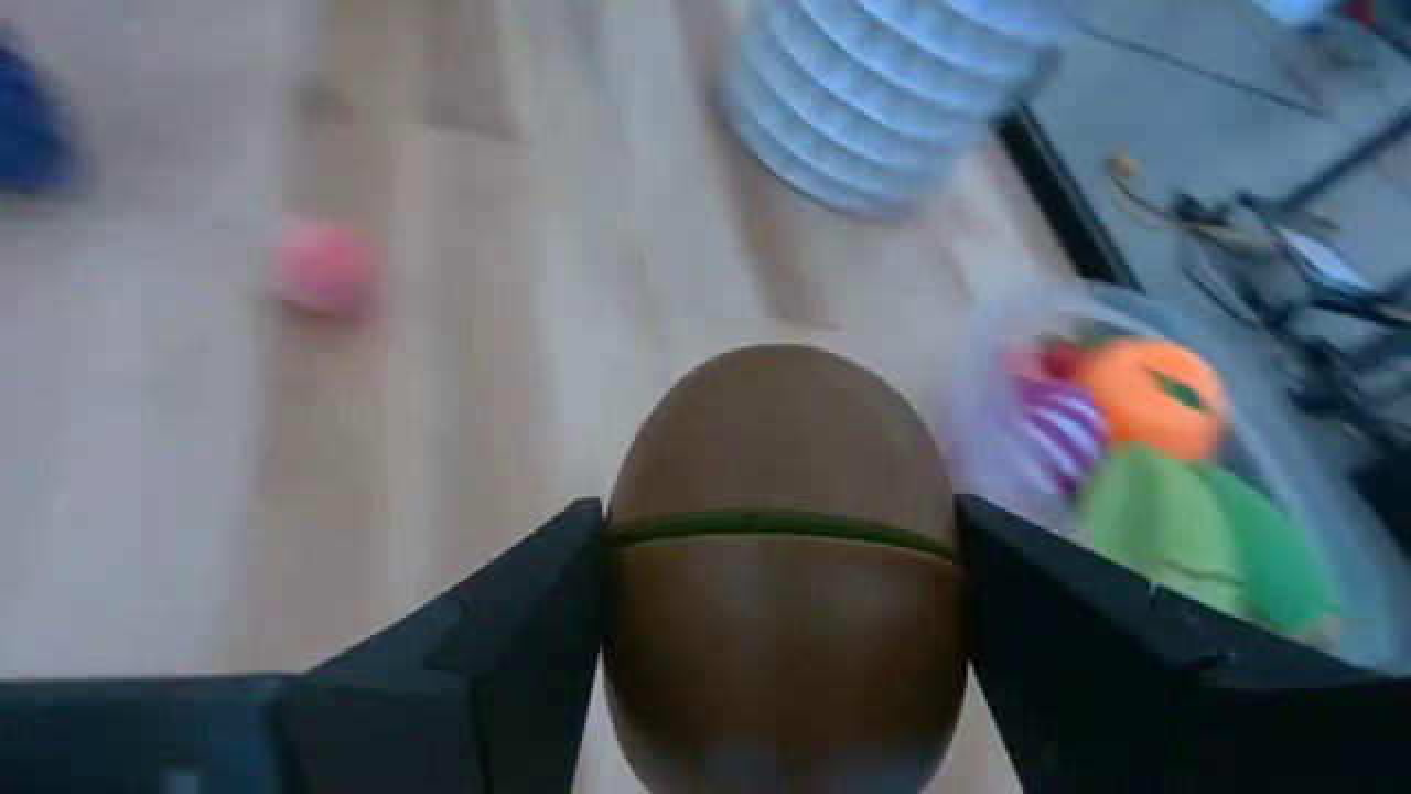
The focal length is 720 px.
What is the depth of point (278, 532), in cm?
18.4
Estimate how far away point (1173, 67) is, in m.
3.681
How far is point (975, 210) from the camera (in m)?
0.412
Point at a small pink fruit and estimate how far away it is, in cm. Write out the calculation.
Location: (325, 261)
Edges: (326, 221), (326, 312)
Size in pixels = 312 - 221 = 91 px
True size: about 2.6 cm
Depth = focal length * true size / size in pixels = 720 * 2.6 / 91 = 20.6 cm
